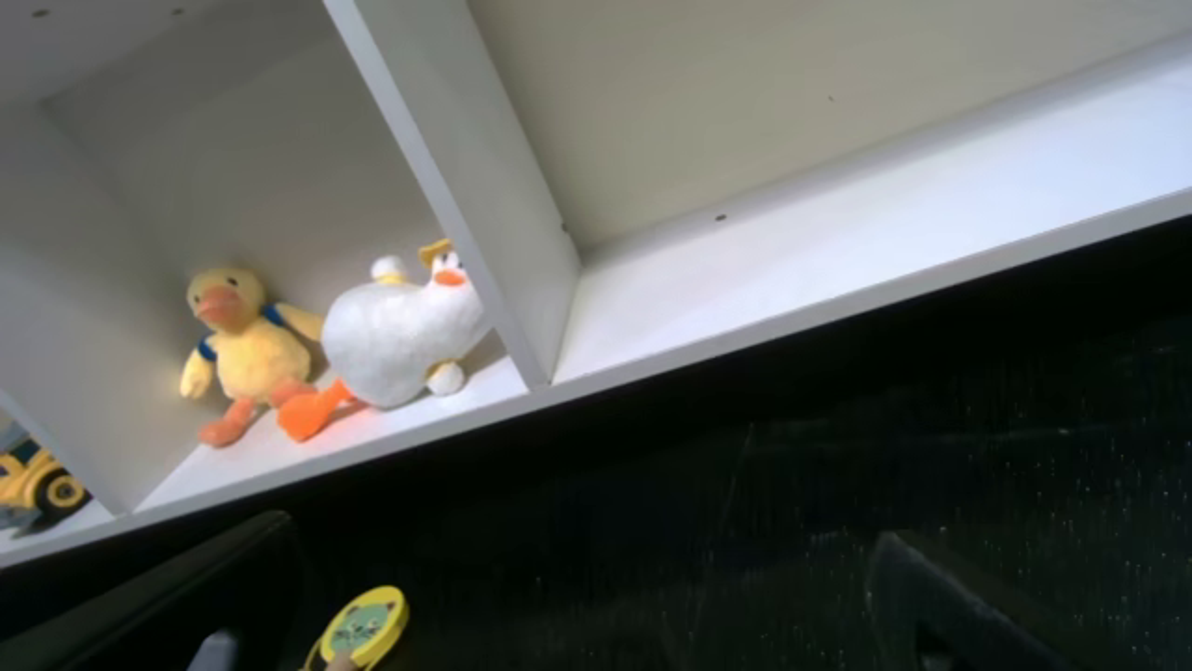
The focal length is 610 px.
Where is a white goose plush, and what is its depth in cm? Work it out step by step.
Pixel: (403, 336)
Edges: (356, 288), (394, 407)
Size in pixels = sqrt((394 - 356)^2 + (407 - 288)^2) = 125 px
Physical size ≈ 7.7 cm
Depth = focal length * physical size / size in pixels = 610 * 7.7 / 125 = 37.6 cm
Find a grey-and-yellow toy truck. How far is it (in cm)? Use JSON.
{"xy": [28, 487], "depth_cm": 43.4}
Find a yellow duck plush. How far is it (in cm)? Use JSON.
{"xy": [237, 345], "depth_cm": 45.6}
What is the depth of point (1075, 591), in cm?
22.7
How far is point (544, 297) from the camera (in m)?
0.37
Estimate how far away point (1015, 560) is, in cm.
24.6
